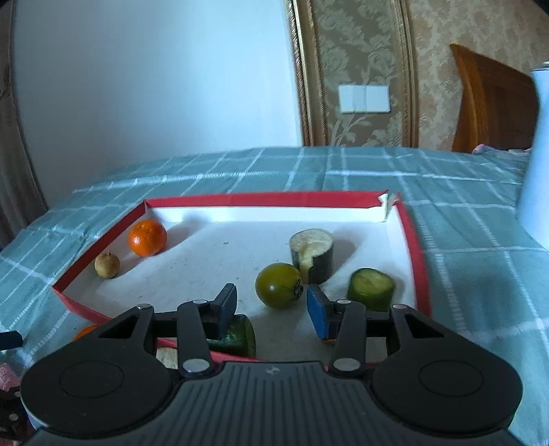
Operator: Would you say the red box at column 260, row 199 is behind the small brown fruit at column 107, row 265, depth-wise, from the camera's view?
Robot: Yes
Operator: camera to the surface at column 93, row 162 distance pls
Robot: 34.1 inches
Operator: Which one's nearer, the surface at column 131, row 104 or the green round fruit at column 278, row 285?
Robot: The green round fruit at column 278, row 285
